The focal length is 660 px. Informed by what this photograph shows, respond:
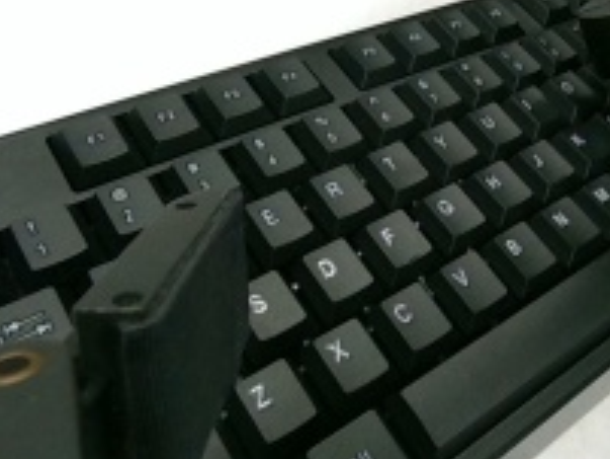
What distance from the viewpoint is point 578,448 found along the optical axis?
0.161 meters

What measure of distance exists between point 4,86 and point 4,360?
15.9 cm

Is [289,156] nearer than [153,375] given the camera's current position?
No

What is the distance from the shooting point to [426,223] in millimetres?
173

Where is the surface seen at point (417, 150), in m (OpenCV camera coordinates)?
(0.033, -0.023, 0.187)

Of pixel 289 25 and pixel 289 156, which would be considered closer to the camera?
pixel 289 156

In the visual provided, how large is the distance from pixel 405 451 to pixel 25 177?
0.109m

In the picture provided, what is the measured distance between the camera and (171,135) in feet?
0.570

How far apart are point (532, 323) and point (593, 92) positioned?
0.095 meters

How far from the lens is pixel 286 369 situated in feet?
0.475

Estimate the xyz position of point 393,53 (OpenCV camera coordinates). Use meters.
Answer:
(0.029, -0.057, 0.210)

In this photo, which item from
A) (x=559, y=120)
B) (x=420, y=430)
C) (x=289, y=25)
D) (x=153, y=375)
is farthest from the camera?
(x=289, y=25)

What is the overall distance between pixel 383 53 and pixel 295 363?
10.3 cm

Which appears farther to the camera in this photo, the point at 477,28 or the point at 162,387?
the point at 477,28

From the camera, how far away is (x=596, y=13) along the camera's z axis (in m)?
0.185

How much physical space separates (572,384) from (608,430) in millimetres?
22

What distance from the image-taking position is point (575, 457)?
6.28 inches

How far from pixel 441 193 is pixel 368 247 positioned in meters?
0.027

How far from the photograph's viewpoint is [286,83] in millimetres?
190

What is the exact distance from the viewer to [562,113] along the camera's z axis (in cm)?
20.4

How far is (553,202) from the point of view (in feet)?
0.613

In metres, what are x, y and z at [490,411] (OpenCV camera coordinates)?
(0.041, 0.040, 0.145)

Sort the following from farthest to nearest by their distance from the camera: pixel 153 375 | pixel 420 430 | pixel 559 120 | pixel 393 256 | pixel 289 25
1. pixel 289 25
2. pixel 559 120
3. pixel 393 256
4. pixel 420 430
5. pixel 153 375
